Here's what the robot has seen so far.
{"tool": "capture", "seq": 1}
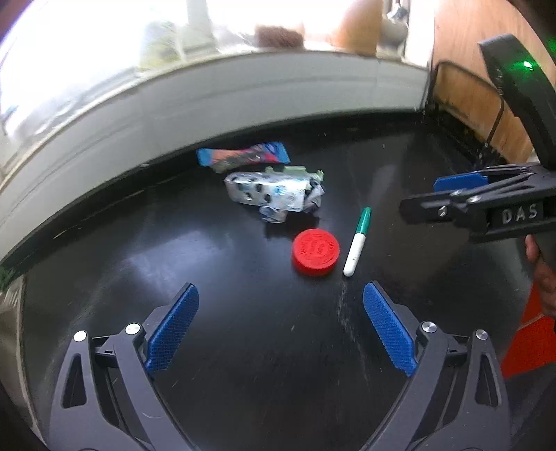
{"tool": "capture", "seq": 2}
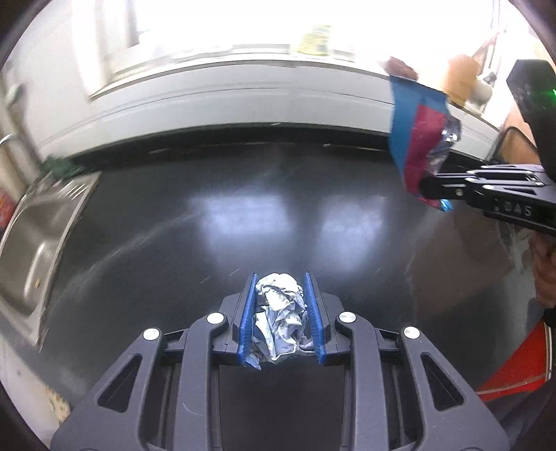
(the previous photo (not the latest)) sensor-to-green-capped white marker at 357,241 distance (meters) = 0.228
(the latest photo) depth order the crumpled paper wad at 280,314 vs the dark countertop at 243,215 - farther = dark countertop
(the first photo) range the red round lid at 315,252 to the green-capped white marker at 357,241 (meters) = 0.052
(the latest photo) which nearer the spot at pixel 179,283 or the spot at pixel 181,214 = spot at pixel 179,283
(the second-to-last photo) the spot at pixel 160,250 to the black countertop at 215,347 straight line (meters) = 0.141
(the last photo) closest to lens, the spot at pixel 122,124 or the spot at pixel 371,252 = spot at pixel 371,252
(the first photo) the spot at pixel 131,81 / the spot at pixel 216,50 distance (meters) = 0.158
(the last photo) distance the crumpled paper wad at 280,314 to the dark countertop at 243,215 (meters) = 0.214
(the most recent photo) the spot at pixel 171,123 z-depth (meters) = 0.362
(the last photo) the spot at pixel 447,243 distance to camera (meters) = 0.279
